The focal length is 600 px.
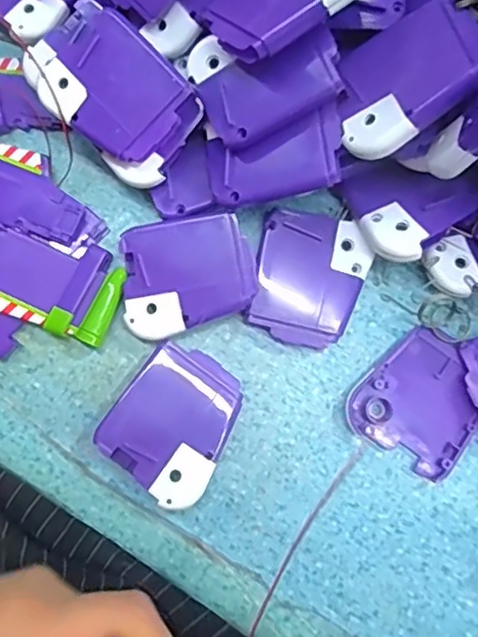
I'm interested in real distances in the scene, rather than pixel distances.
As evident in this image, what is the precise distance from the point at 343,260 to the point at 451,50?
10.0 cm

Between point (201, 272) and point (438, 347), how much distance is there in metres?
0.116

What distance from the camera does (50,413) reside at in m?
0.281

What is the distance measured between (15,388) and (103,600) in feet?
0.367

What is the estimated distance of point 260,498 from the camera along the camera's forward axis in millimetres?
284

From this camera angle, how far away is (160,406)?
0.272 m

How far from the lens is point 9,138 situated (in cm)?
29.0

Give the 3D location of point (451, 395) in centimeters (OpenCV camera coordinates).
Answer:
(9.8, 3.4, 29.0)

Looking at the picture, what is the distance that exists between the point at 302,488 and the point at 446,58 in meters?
0.194

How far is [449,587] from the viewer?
0.284 metres

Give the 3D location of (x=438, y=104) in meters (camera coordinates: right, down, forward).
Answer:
(0.077, -0.083, 0.229)

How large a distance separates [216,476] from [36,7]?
0.237 m

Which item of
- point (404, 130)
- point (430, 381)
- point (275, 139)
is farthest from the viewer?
point (430, 381)

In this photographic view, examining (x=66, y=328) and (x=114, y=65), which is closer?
(x=114, y=65)

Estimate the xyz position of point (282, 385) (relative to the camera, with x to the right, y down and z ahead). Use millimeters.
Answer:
(20, 30, 289)

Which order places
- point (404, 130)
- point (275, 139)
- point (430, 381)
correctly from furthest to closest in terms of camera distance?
point (430, 381), point (275, 139), point (404, 130)

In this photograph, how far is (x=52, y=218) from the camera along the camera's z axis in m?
0.276

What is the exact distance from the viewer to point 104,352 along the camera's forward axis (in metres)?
0.285

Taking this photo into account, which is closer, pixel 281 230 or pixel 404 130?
pixel 404 130

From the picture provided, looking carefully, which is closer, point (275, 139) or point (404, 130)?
point (404, 130)

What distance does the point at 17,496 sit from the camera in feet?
1.133

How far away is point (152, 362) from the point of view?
274mm
